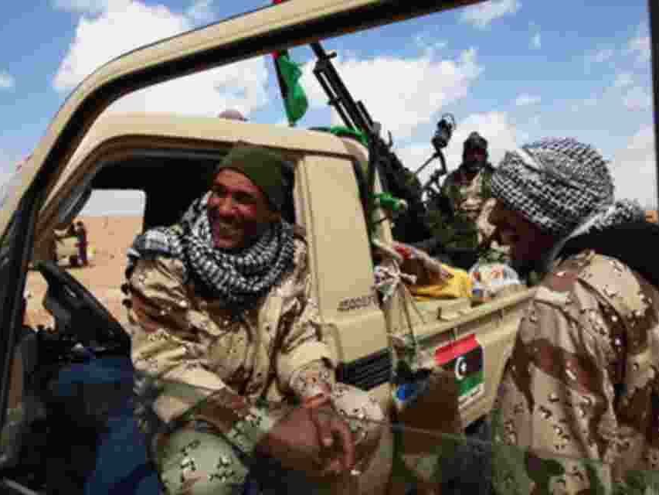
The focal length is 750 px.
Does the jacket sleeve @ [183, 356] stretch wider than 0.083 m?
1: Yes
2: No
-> 1
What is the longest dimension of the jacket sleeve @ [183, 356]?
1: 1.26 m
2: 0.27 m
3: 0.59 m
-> 3
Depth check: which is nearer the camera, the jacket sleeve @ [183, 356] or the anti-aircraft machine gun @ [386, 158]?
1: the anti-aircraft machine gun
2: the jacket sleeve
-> 2
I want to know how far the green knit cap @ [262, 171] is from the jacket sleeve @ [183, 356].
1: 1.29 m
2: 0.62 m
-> 2
